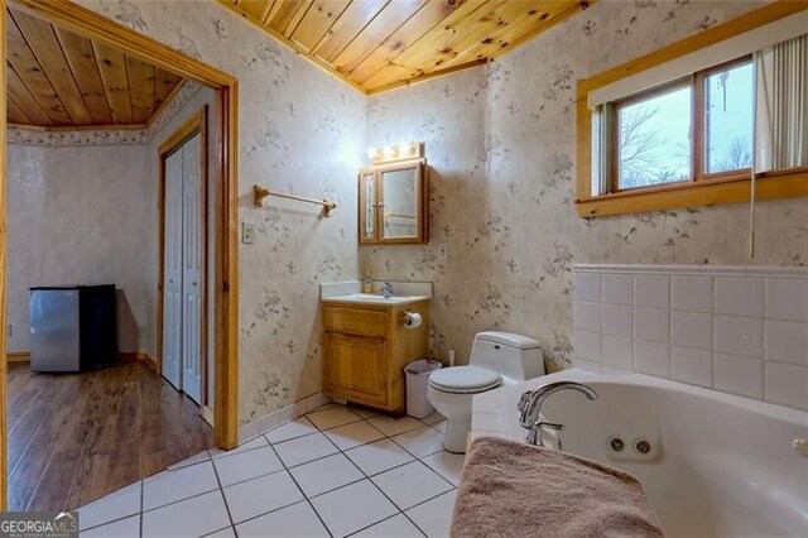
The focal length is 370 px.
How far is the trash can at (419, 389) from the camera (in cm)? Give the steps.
Edge pixels: (424, 359), (413, 417)
Physical size ~ 37.3 cm
Apparent size = sqrt((424 - 413)**2 + (417 - 359)**2) = 59 px
Depth = focal length * physical size / apparent size = 370 * 37.3 / 59 = 233.9 cm
